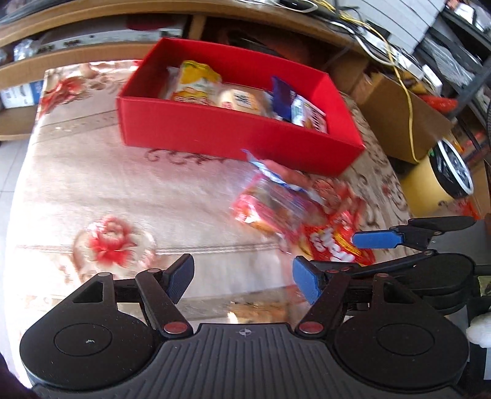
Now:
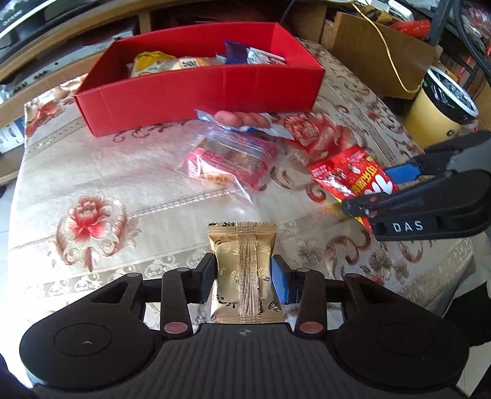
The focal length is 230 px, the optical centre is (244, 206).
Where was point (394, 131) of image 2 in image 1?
[399, 208]
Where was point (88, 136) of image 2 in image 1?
[117, 140]
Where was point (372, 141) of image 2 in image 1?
[380, 217]
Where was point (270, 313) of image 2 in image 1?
hidden
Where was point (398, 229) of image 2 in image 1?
hidden
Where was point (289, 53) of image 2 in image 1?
[331, 110]
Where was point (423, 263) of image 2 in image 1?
hidden
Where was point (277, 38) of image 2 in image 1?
[323, 91]
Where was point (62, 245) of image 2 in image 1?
[79, 264]
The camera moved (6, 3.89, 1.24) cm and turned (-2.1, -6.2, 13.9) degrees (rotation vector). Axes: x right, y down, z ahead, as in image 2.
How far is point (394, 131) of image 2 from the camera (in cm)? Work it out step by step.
Same point in image 1: (399, 208)
Lens distortion: too large to triangulate
Depth ≈ 27.6 cm
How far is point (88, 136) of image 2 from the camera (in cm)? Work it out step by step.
Same point in image 1: (117, 140)
Lens distortion: too large to triangulate
Depth ≈ 23.4 cm
